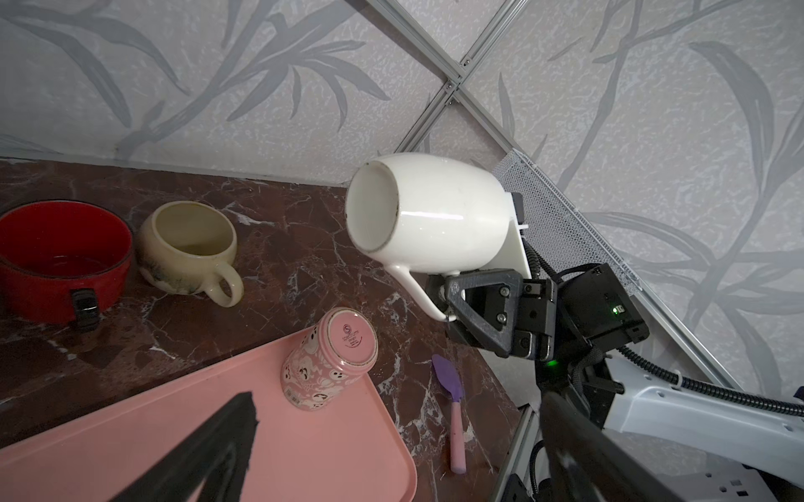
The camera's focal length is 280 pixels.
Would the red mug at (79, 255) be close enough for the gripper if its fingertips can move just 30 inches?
yes

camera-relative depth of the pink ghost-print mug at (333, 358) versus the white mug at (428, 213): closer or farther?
farther

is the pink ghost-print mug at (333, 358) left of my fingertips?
yes

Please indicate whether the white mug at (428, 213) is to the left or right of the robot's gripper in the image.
right

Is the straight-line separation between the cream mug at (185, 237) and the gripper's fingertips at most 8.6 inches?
no

